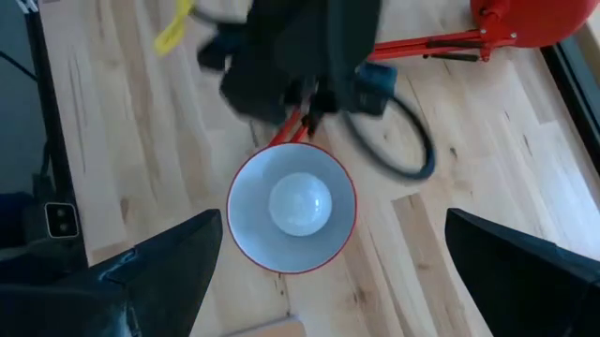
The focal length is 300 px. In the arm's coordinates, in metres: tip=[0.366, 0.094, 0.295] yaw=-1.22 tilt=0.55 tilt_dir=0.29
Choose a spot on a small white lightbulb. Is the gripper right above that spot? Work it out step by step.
Small white lightbulb: at (300, 203)
Spot straight below the gripper: (310, 225)
Error right in the image ≈ -0.010 m
Error up in the image ≈ 0.021 m
Image right, in the arm's axes = (cos(yaw), sin(yaw)) = (cos(-1.22), sin(-1.22)) = (0.344, -0.939)
Image up, in the arm's axes = (-sin(yaw), cos(yaw)) = (0.939, 0.344)
Move = error right * image right + error up * image up = -0.010 * (0.344, -0.939) + 0.021 * (0.939, 0.344) = (0.016, 0.017) m
New position = tip + move = (0.366, 0.094) + (0.016, 0.017) = (0.382, 0.111) m
Distance to move = sqrt(0.016^2 + 0.017^2) = 0.023 m
Lined up (within 0.02 m)? 0.023 >= 0.02, so no
